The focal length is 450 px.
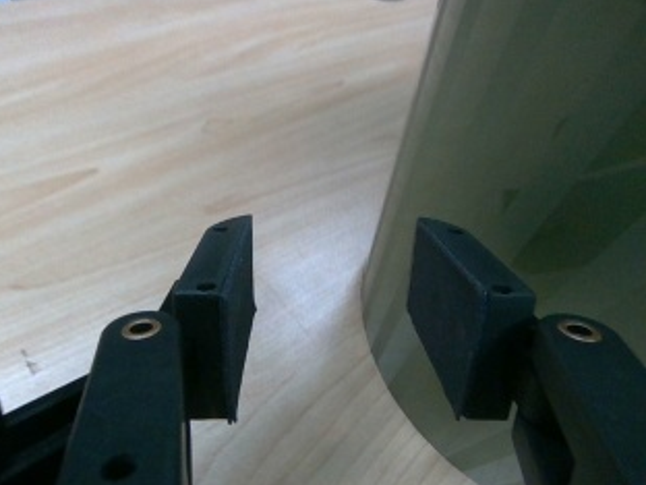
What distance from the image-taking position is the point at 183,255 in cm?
20.5

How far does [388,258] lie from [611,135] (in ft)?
0.293

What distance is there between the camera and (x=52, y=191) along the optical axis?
21.4 centimetres

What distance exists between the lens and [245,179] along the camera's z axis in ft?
0.793

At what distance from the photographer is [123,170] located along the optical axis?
230mm

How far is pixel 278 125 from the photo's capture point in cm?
27.5

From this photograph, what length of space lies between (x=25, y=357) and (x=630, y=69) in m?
0.202

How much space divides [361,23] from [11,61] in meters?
0.262

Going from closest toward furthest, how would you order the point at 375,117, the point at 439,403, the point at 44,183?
the point at 439,403 → the point at 44,183 → the point at 375,117

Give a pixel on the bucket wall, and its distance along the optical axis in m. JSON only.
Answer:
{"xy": [580, 148], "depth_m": 0.096}

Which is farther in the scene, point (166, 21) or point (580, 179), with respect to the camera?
point (166, 21)

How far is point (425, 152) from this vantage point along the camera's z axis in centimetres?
12.8

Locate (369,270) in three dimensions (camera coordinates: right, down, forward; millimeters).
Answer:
(20, 12, 194)

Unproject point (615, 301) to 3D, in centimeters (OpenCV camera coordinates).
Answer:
(5.7, 1.1, 9.1)

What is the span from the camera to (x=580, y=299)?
0.303 ft

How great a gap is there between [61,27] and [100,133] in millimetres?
121

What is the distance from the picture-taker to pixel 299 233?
0.226m

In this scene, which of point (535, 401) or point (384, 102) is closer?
point (535, 401)
